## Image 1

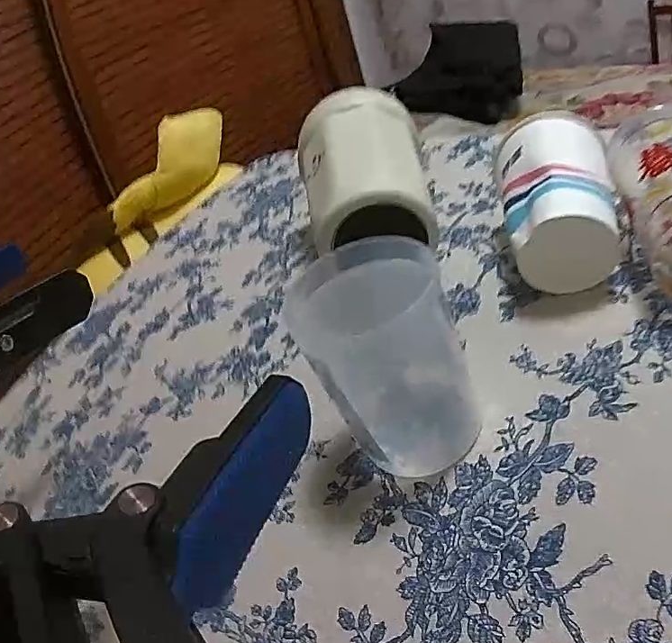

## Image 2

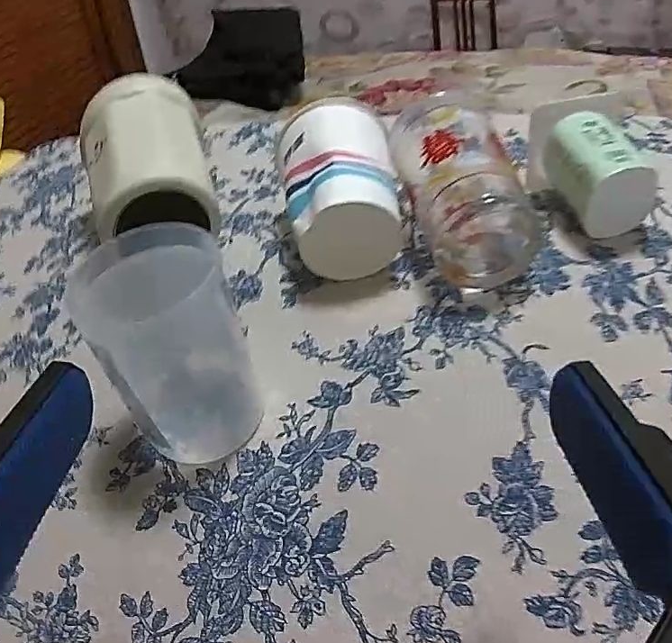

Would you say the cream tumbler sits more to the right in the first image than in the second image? yes
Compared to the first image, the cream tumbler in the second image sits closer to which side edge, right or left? left
